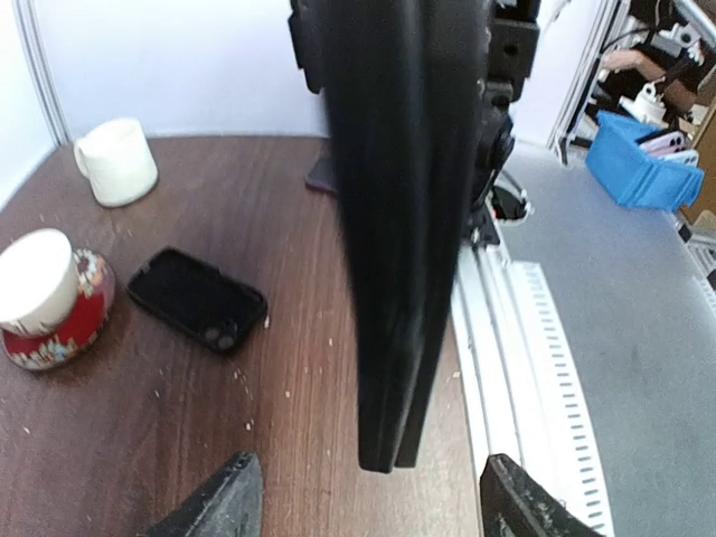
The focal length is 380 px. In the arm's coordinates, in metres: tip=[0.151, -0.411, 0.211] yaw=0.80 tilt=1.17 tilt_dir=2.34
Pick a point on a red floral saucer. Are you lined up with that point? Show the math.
Red floral saucer: at (48, 351)
Spot straight below the gripper: (351, 529)
Offset right in the image ≈ -0.316 m
Offset up in the image ≈ 0.109 m
Image right, in the arm's axes = (cos(yaw), sin(yaw)) = (cos(0.80), sin(0.80)) = (0.697, 0.717)
Image up, in the arm's axes = (-sin(yaw), cos(yaw)) = (-0.717, 0.697)
Move = offset right * image right + offset up * image up = -0.316 * (0.697, 0.717) + 0.109 * (-0.717, 0.697) = (-0.298, -0.151) m
Target = tip + move = (0.151, -0.411) + (-0.298, -0.151) = (-0.147, -0.562) m
Length of the move = sqrt((-0.298)^2 + (-0.151)^2) = 0.334 m
Lined up (within 0.02 m)? 0.334 >= 0.02, so no
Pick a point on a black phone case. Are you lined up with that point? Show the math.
Black phone case: at (229, 329)
Spot straight below the gripper: (351, 529)
Offset right in the image ≈ -0.121 m
Offset up in the image ≈ 0.167 m
Image right, in the arm's axes = (cos(yaw), sin(yaw)) = (cos(0.80), sin(0.80)) = (0.697, 0.717)
Image up, in the arm's axes = (-sin(yaw), cos(yaw)) = (-0.717, 0.697)
Move = offset right * image right + offset up * image up = -0.121 * (0.697, 0.717) + 0.167 * (-0.717, 0.697) = (-0.204, 0.030) m
Target = tip + move = (0.151, -0.411) + (-0.204, 0.030) = (-0.053, -0.381) m
Length of the move = sqrt((-0.204)^2 + 0.030^2) = 0.206 m
Lined up (within 0.02 m)? 0.206 >= 0.02, so no
